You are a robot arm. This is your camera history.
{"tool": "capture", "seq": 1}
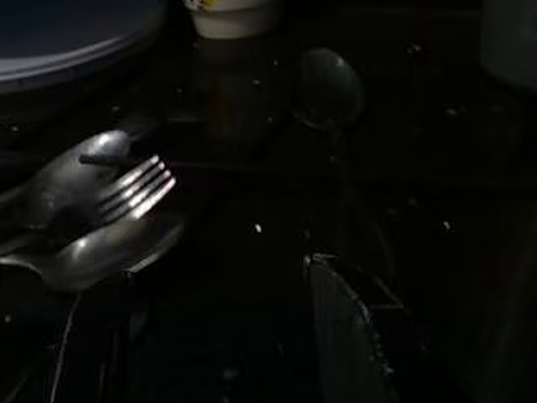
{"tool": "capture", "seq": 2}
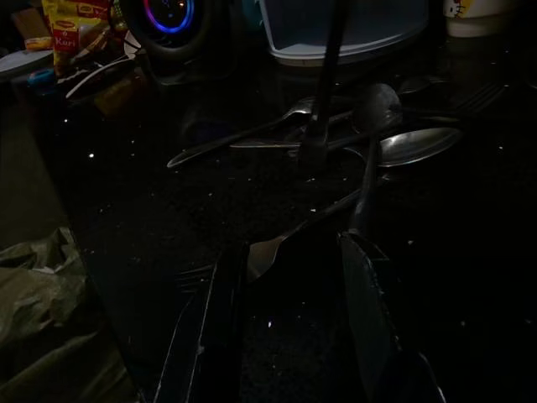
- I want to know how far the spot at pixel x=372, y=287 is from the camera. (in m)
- 0.080 metres.
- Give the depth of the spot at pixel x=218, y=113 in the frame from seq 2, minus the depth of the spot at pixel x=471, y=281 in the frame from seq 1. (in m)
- 0.142 metres.
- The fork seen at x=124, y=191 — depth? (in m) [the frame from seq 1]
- 0.286 metres.
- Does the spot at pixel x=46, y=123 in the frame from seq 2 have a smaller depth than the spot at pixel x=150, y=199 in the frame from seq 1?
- No.
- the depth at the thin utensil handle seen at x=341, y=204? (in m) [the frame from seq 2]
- 0.211 metres.
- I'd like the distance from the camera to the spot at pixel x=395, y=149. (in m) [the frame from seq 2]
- 0.238 metres.
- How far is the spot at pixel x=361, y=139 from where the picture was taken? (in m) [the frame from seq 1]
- 0.332 metres.
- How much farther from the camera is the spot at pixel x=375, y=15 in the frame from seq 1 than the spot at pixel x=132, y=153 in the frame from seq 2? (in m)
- 0.153 metres.
